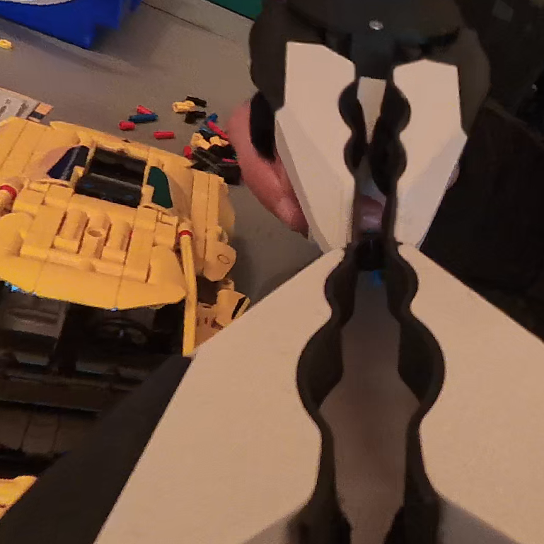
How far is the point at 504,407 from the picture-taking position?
0.08m

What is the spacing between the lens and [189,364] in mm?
97

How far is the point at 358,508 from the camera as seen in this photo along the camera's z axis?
0.24 metres

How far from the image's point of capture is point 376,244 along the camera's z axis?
6.13 inches

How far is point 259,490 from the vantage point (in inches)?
2.86

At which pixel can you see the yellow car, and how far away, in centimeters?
(68, 246), 21.8 centimeters

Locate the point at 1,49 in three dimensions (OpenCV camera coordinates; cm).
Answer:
(-18.6, -15.9, 46.5)

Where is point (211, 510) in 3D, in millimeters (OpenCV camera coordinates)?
(-7, 29, 71)

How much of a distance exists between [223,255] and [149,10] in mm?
461

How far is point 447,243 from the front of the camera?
0.41 m

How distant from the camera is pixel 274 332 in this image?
102 millimetres

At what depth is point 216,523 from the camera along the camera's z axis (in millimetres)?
69
